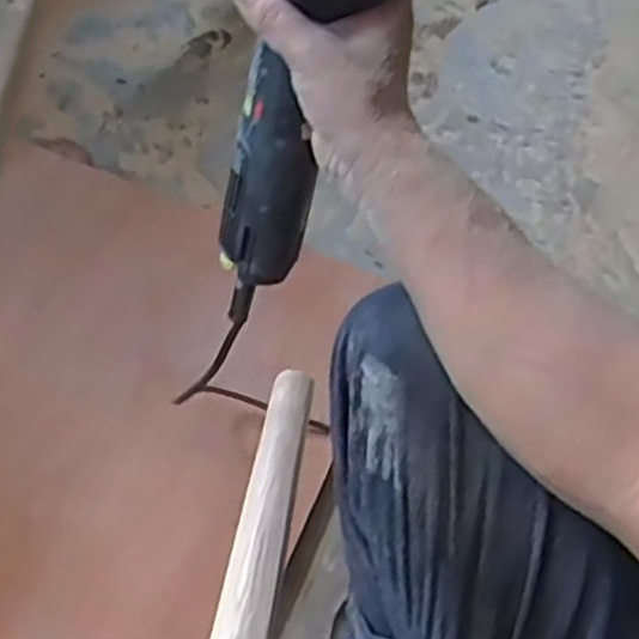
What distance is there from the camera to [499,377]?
44.6cm

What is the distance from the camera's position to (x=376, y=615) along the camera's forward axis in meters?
0.565

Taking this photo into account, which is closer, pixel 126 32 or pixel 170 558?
pixel 170 558

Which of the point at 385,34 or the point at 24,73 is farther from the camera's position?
the point at 24,73

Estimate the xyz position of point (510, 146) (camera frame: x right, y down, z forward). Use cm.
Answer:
(26.1, -23.9, 121.6)

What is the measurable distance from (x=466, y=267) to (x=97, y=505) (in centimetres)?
58.6

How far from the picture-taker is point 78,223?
1023 mm

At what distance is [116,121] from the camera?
118.7cm

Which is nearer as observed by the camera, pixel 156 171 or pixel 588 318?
pixel 588 318

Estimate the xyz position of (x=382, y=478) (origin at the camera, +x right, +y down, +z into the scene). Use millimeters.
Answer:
(34, 87, 496)

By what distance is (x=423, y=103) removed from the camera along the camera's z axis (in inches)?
49.64

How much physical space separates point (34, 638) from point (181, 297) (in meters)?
0.395

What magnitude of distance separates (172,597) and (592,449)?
0.555 meters

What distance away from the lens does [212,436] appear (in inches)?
36.56

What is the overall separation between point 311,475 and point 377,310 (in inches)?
15.62

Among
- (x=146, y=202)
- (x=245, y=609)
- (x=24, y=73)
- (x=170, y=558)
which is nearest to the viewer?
(x=245, y=609)

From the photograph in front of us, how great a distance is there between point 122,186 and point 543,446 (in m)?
0.767

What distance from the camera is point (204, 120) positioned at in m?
1.231

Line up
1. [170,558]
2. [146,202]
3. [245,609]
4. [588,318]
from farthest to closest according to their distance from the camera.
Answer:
1. [146,202]
2. [170,558]
3. [245,609]
4. [588,318]

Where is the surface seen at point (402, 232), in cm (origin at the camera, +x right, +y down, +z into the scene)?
(4.2, -4.5, 45.1)

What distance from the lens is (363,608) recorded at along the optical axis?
0.574 meters

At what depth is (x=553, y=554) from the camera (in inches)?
18.84

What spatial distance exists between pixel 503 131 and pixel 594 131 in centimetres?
12.4
